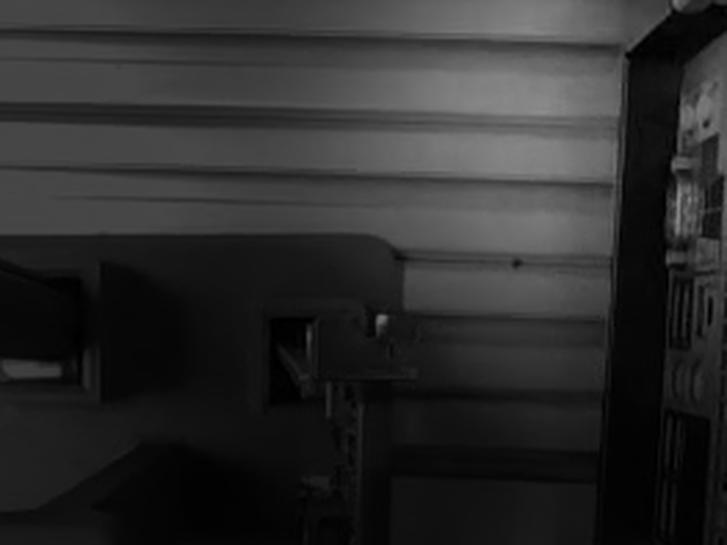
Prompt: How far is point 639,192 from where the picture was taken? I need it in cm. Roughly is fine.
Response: About 31 centimetres.

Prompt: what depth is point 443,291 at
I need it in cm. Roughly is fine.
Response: About 33 centimetres.

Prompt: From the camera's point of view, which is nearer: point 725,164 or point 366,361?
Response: Point 366,361.

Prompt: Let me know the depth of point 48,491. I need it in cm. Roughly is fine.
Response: About 31 centimetres.

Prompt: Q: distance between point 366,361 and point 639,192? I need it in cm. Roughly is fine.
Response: About 14 centimetres.

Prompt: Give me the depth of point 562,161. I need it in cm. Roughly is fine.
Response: About 33 centimetres.

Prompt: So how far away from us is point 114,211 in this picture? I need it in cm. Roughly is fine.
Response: About 33 centimetres.

